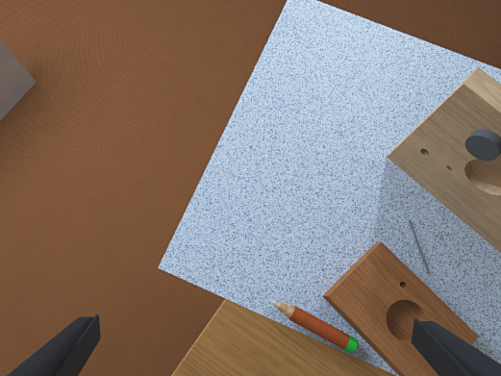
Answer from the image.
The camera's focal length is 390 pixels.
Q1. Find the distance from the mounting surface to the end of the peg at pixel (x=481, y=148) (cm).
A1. 0.9 centimetres

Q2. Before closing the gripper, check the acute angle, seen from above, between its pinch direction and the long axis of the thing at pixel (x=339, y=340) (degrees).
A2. 28 deg

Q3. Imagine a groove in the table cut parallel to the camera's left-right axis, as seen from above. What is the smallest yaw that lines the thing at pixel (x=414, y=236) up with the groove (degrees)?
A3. 74 deg

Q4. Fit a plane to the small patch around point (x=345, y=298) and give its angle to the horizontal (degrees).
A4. 0 deg

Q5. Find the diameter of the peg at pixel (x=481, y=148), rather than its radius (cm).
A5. 3.2 centimetres

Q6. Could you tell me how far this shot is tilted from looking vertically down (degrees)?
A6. 17 deg

